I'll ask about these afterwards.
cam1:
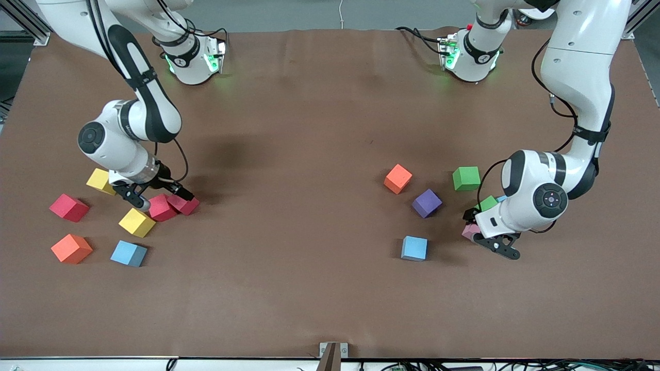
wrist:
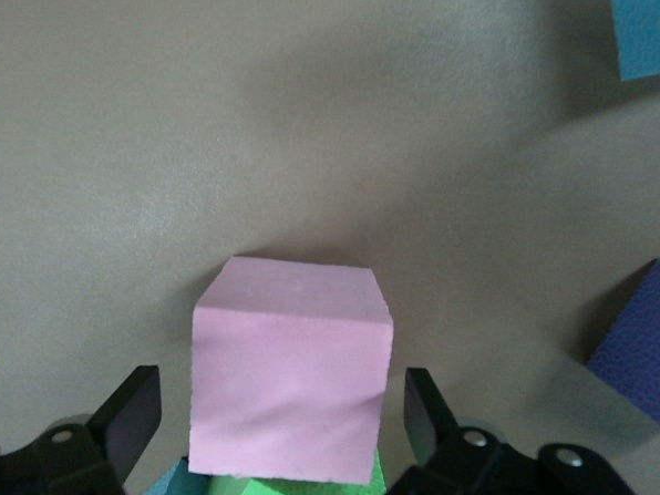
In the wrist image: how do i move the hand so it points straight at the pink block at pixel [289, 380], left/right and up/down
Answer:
Right by 0.4 centimetres; up by 1.9 centimetres
